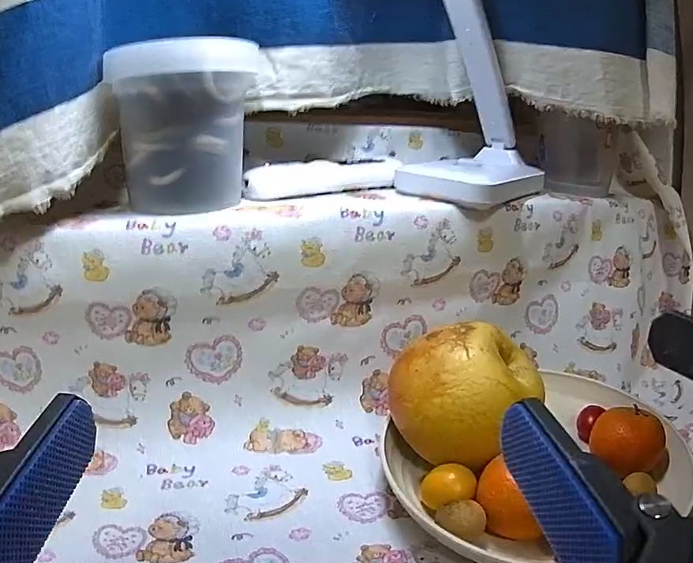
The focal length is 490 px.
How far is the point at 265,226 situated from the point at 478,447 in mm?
176

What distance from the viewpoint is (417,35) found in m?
0.392

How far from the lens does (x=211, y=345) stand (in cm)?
29.6

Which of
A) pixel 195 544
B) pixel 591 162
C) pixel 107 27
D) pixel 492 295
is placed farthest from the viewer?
pixel 591 162

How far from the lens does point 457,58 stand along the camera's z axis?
359mm

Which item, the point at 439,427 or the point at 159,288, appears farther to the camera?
the point at 159,288

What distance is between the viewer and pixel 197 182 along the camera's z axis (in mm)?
282

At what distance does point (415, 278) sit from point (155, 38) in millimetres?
258

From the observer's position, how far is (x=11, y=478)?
63 mm

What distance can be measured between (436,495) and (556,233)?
243 millimetres

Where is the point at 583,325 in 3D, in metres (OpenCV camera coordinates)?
(0.209, 0.040, 0.389)

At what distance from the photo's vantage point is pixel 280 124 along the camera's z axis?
0.394 meters

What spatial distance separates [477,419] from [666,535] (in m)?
0.179

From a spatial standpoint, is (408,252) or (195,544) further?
(408,252)

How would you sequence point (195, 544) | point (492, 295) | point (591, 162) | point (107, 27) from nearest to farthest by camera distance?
1. point (195, 544)
2. point (107, 27)
3. point (492, 295)
4. point (591, 162)

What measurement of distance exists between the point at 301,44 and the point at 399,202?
0.133 meters

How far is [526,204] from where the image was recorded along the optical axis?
35.9 centimetres

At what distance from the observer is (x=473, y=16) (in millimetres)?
312

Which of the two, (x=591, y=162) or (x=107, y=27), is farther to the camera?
(x=591, y=162)

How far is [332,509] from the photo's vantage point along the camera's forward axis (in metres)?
0.244

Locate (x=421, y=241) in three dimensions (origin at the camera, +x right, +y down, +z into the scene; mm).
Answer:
(51, -27, 326)

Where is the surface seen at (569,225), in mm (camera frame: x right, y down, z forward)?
(189, -44, 377)

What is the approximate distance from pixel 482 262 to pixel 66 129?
0.964 ft
